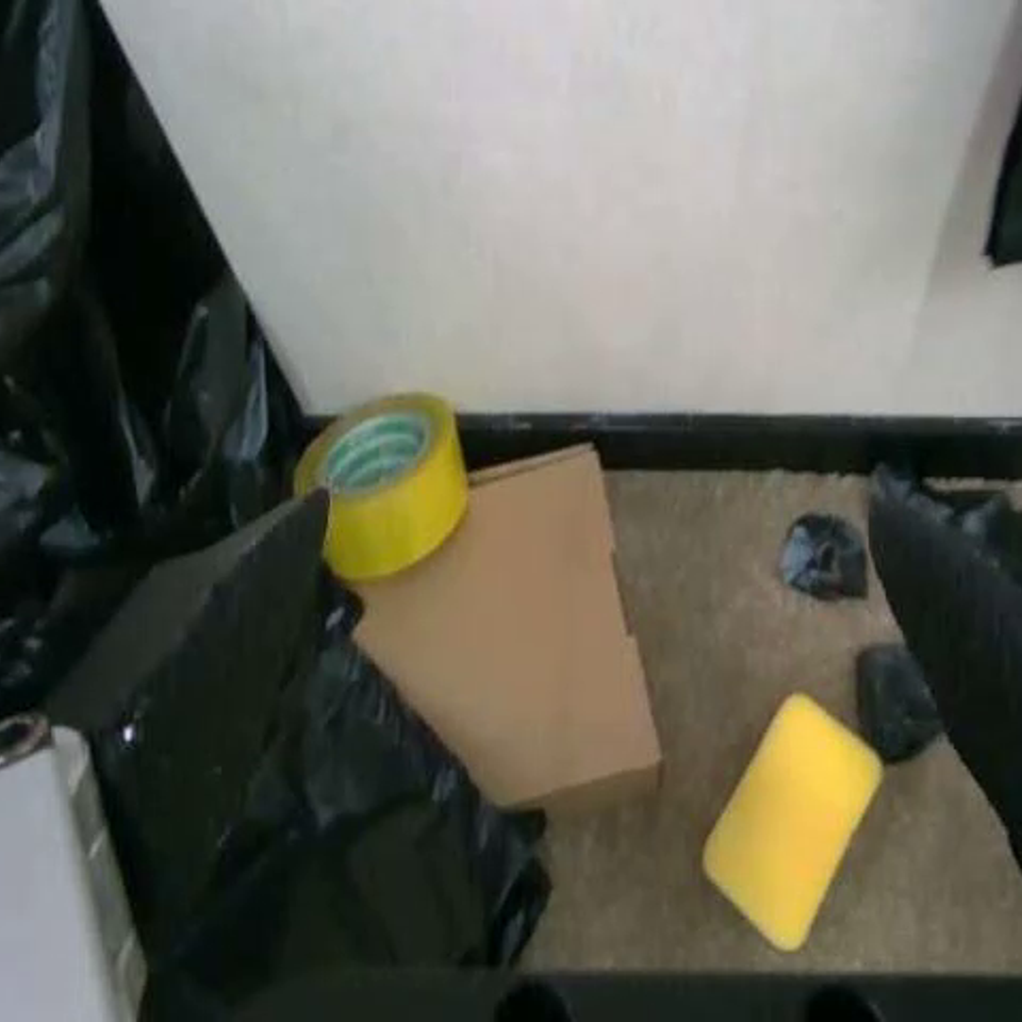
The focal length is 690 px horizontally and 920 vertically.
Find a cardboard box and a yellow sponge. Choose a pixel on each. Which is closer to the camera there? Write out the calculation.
Cardboard box: pixel (514, 627), depth: about 47.0 cm
Yellow sponge: pixel (795, 818), depth: about 42.7 cm
Comparison: 42.7 < 47.0
Answer: yellow sponge
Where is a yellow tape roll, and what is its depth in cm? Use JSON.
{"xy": [382, 482], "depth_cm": 46.2}
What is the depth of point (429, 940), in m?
0.343
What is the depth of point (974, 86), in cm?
33.6
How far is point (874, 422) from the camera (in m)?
0.506
